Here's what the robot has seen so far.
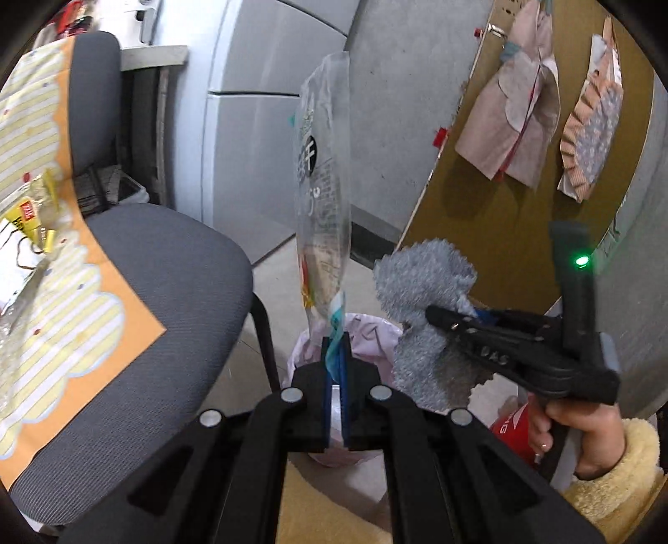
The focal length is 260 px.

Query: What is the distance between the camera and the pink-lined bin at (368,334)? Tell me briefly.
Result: That's 20.7 inches.
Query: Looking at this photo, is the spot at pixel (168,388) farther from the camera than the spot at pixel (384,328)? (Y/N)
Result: N
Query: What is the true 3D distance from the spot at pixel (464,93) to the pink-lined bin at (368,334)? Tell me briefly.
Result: That's roughly 30.3 inches.
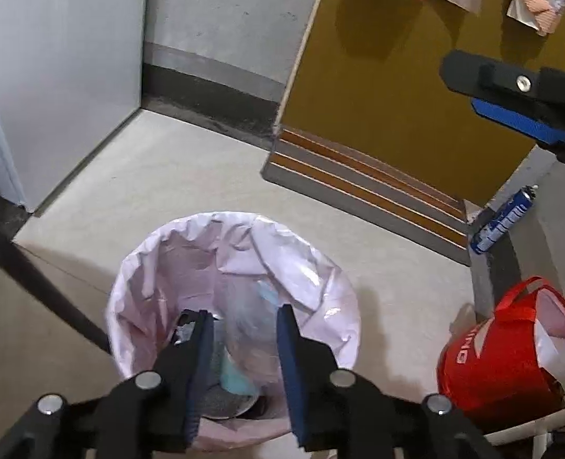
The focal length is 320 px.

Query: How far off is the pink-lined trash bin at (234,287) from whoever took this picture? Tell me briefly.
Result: Depth: 18.1 inches.
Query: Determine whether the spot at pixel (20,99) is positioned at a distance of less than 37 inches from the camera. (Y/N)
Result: Y
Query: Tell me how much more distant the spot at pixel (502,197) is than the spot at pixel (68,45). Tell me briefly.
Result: By about 18.9 inches.
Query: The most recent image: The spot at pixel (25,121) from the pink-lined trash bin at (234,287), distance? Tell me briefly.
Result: It comes to 19.8 inches.
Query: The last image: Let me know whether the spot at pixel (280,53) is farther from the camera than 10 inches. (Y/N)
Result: Y
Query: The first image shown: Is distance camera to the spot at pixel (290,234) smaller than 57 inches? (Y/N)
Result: Y
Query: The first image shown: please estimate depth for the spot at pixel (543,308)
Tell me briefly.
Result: The camera is 32.4 inches from the spot at pixel (543,308).
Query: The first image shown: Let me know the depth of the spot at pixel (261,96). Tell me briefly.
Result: The depth is 19.2 inches.
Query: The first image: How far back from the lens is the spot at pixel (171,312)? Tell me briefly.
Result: 7.5 inches.
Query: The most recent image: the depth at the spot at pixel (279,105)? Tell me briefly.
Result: Roughly 35.9 inches.
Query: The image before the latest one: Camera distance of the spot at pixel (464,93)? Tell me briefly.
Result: Looks like 22.0 inches.
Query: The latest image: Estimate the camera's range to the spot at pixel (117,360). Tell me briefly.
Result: That's 9.7 inches.
